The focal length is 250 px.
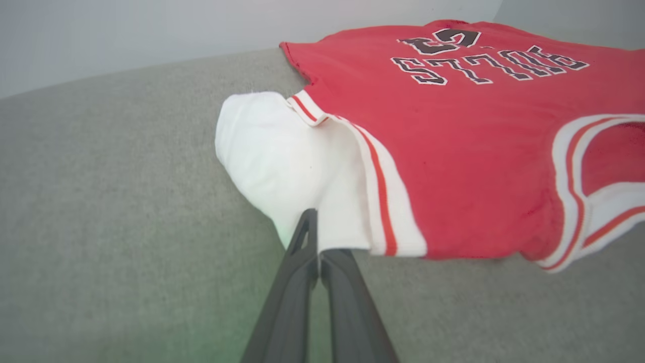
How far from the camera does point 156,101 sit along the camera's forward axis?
22.2 cm

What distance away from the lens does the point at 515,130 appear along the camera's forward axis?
174 millimetres

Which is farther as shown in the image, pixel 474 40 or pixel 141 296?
pixel 474 40

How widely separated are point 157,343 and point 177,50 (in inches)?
16.56

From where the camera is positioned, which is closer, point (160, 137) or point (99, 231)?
point (99, 231)

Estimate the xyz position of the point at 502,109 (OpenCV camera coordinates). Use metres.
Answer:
(0.142, -0.051, 0.190)

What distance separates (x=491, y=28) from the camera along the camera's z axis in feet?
0.974

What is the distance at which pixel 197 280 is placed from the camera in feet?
0.424

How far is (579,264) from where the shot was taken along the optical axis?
130 millimetres

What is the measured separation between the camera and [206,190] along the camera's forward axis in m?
0.160

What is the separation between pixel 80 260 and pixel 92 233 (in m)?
0.017

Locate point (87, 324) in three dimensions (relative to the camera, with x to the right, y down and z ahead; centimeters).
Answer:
(-12.1, 7.8, 11.9)

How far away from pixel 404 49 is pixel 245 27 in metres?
0.273

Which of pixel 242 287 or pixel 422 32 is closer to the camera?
pixel 242 287

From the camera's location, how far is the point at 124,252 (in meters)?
0.139

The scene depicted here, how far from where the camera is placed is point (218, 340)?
4.53 inches

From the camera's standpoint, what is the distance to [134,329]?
11.7 centimetres

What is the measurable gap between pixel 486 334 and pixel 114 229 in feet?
0.702

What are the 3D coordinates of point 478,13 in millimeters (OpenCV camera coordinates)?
(338, -346, 513)

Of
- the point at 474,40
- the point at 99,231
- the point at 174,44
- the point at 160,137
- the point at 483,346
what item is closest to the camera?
the point at 483,346

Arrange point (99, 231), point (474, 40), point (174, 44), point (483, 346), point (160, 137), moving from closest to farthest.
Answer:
point (483, 346) → point (99, 231) → point (160, 137) → point (474, 40) → point (174, 44)

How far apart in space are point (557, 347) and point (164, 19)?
52.1cm

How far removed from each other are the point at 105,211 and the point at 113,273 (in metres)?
0.045
